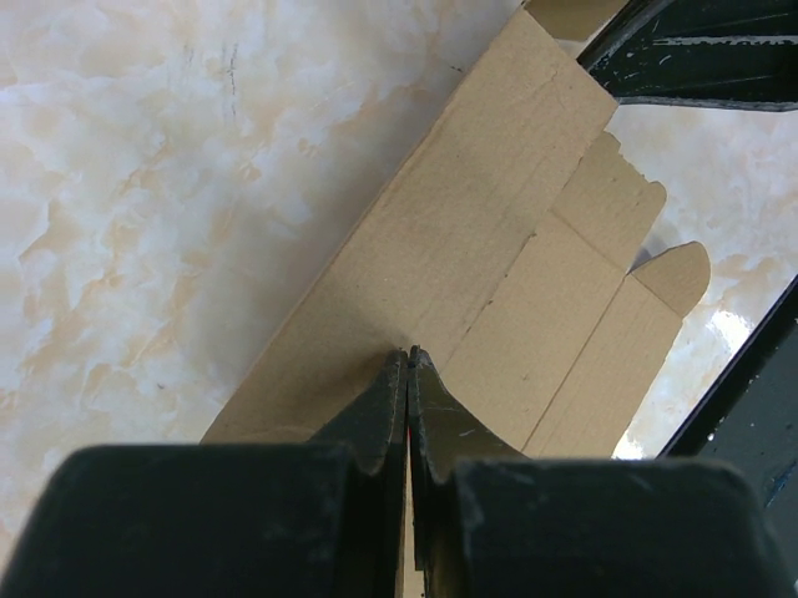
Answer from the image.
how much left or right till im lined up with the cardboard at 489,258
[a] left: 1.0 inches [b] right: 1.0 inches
[b] right: 1.0 inches

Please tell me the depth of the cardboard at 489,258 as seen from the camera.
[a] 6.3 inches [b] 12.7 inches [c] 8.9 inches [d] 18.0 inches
[a] 6.3 inches

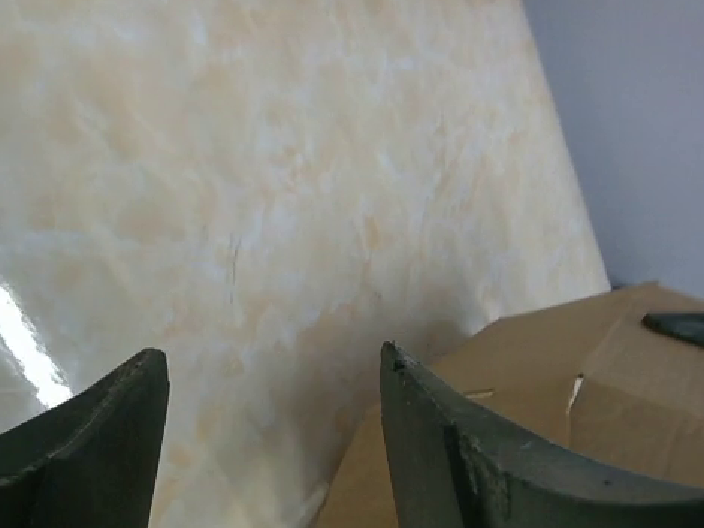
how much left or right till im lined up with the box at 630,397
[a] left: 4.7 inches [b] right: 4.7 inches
[b] right: 4.7 inches

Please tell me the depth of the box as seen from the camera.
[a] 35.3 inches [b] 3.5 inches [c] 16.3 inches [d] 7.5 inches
[d] 7.5 inches

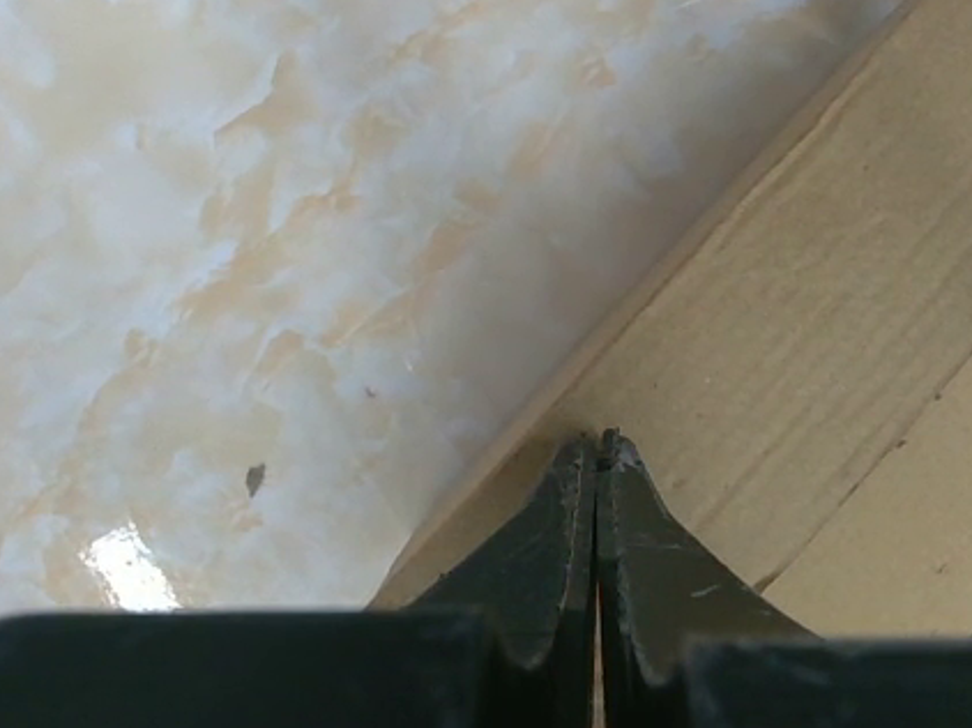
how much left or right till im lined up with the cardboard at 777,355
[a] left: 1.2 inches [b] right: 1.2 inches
[b] right: 1.2 inches

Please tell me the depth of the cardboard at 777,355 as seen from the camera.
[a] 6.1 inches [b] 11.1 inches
[a] 6.1 inches

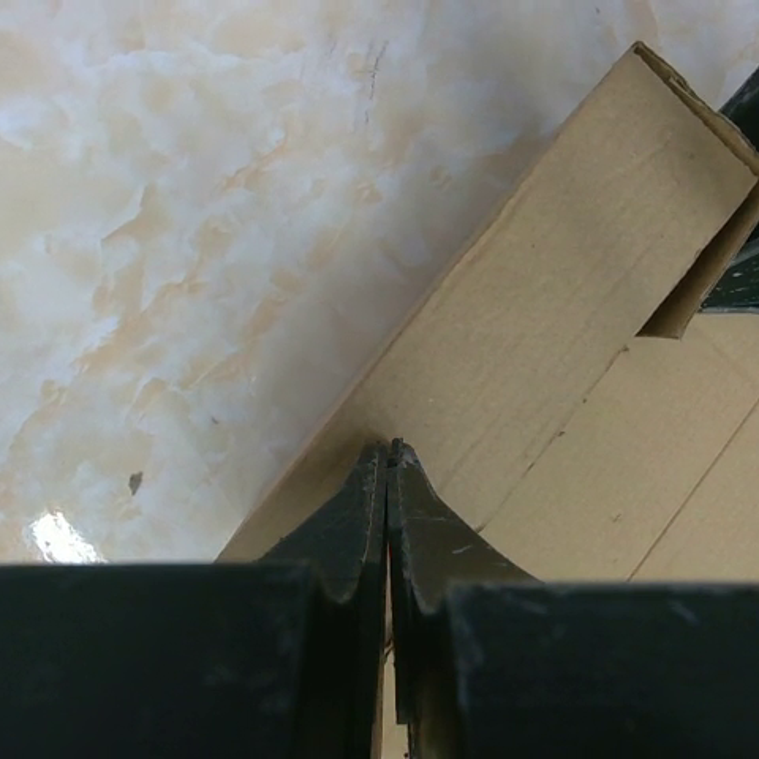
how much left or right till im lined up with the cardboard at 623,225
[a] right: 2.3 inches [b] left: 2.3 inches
[a] right: 2.3 inches

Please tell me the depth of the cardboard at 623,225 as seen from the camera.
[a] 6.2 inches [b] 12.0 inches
[a] 6.2 inches

